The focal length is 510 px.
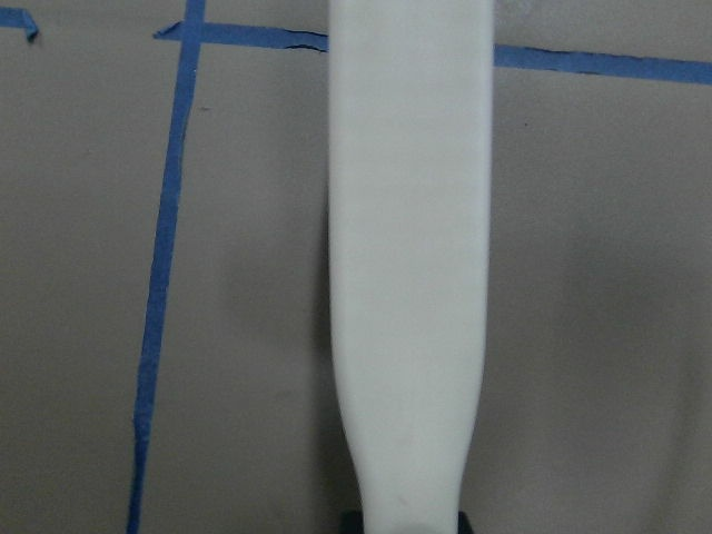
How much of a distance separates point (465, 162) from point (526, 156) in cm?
15.1

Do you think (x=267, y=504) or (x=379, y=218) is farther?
(x=267, y=504)

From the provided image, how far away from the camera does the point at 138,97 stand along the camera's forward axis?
0.263 m

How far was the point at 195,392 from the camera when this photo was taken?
259mm

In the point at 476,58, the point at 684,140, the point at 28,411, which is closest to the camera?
the point at 476,58

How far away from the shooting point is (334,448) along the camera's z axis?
25.2 cm

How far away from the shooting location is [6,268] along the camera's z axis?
0.878 feet

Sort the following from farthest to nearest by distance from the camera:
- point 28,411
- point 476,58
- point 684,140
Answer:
point 28,411 > point 684,140 > point 476,58

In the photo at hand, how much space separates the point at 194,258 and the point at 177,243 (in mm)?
12

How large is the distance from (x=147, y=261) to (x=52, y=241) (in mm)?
52

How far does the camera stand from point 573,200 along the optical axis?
243 millimetres

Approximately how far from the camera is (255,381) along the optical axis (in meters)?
0.256

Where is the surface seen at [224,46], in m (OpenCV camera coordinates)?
(-0.067, -0.111, 0.259)

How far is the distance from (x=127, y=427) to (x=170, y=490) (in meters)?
0.038

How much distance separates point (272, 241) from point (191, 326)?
0.059 m

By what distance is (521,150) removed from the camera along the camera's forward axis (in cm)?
24.5

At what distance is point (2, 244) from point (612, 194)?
30.7 cm

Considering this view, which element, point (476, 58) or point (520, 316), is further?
point (520, 316)

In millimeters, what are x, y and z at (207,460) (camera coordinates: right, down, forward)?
(-75, 98, 258)

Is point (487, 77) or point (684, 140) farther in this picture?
point (684, 140)

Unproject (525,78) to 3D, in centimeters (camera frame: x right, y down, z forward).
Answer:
(8.0, -8.9, 24.5)

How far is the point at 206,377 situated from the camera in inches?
10.18

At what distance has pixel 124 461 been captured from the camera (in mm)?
261
